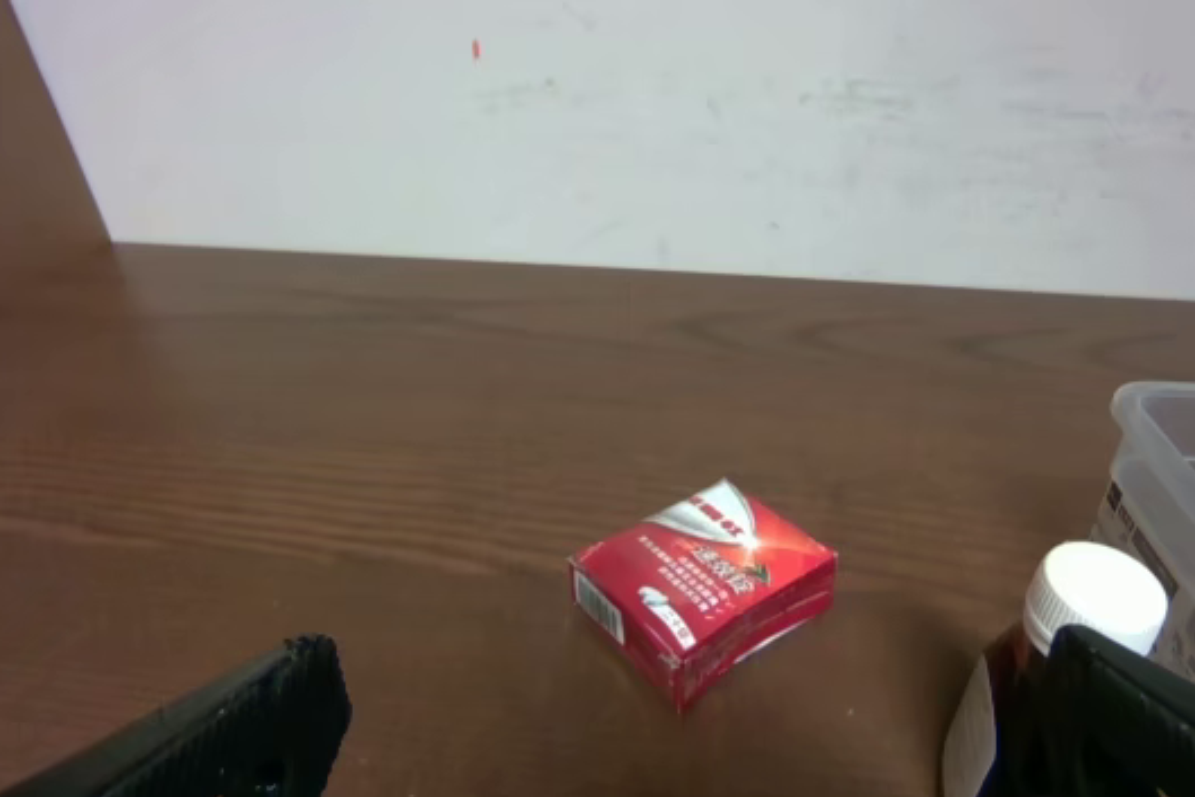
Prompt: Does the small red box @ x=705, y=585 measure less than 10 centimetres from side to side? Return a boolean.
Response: True

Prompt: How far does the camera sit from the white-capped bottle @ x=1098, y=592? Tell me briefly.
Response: 18.3 centimetres from the camera.

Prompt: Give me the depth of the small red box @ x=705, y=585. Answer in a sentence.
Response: That's 27.9 centimetres.

